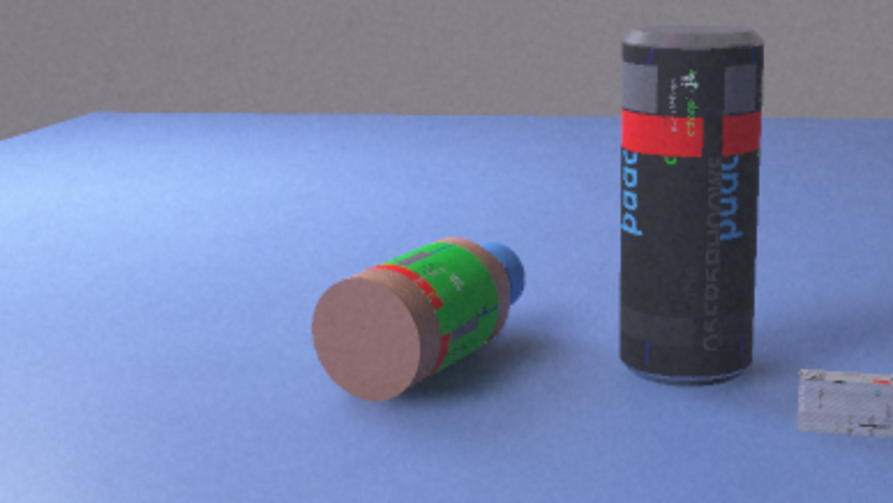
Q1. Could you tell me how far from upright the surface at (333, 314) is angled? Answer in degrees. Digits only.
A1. 0

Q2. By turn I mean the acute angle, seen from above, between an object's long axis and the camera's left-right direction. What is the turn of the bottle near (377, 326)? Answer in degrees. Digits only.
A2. 60

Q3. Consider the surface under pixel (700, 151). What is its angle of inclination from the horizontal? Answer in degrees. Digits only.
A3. 90

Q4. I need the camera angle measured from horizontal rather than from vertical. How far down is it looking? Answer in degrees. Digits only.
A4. 14

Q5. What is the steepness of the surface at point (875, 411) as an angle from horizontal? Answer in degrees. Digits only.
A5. 90

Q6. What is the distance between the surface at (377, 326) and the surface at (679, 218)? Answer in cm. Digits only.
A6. 12

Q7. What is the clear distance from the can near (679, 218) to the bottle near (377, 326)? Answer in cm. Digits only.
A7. 5

